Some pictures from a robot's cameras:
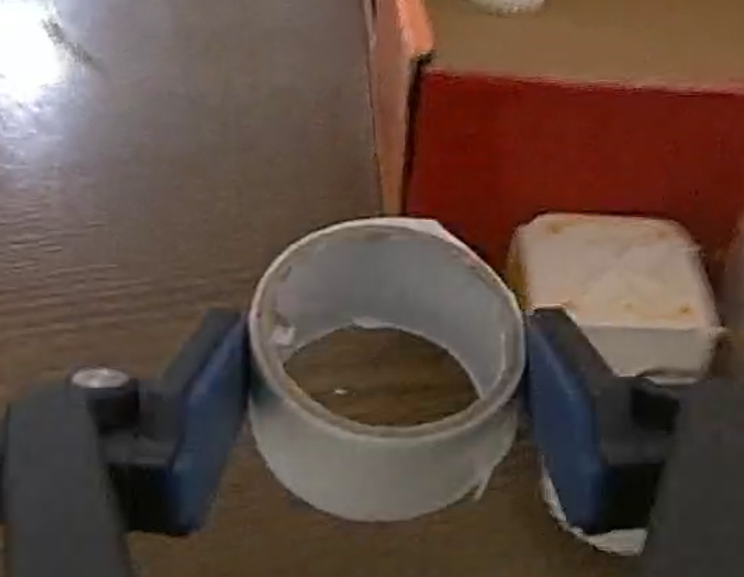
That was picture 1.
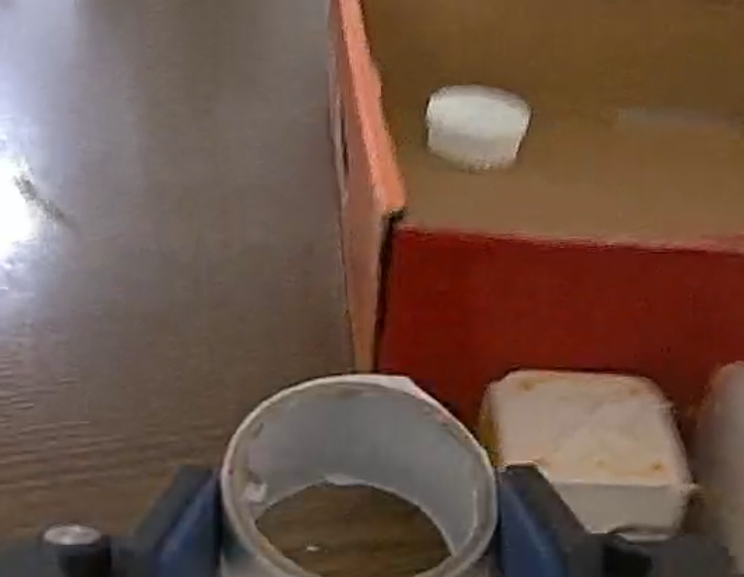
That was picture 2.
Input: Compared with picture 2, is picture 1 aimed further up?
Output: no
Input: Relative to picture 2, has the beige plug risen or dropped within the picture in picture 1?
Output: risen
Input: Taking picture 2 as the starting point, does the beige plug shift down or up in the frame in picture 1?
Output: up
